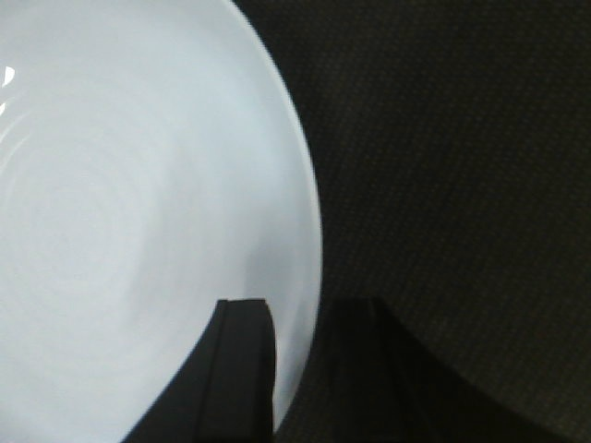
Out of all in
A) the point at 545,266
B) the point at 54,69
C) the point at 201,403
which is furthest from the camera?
the point at 54,69

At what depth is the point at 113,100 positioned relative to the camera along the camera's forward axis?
0.458 feet

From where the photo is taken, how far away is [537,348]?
11.6 cm

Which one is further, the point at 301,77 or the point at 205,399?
the point at 301,77

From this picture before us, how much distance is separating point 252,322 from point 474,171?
0.07 metres

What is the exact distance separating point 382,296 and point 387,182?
0.102 ft

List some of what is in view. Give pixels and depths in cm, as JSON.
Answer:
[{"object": "plate", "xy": [120, 185], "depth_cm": 14.2}]

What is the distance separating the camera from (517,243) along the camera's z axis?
11.7 centimetres

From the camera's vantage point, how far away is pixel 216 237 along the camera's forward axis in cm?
13.3

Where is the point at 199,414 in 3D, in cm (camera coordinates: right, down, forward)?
(-1.4, 3.1, 6.9)

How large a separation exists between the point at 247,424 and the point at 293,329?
0.06 m

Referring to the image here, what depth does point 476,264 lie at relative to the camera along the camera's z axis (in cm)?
12.0

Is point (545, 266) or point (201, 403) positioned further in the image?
point (545, 266)

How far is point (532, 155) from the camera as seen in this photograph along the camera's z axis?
0.376 feet

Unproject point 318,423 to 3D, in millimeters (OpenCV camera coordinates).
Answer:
(7, 62, 131)

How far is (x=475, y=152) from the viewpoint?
0.12 m

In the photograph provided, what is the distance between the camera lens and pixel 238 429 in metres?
0.07
